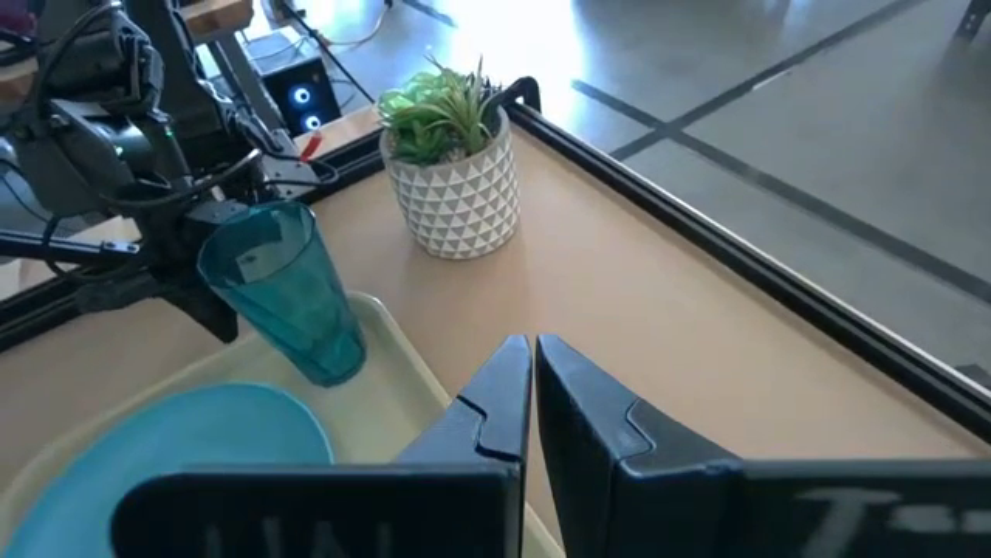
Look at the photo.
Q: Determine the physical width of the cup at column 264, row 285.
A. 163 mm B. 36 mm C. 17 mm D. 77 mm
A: D. 77 mm
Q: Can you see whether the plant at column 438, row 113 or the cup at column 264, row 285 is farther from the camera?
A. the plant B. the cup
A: A. the plant
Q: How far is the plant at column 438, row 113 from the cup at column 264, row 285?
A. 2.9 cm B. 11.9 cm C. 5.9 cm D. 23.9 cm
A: D. 23.9 cm
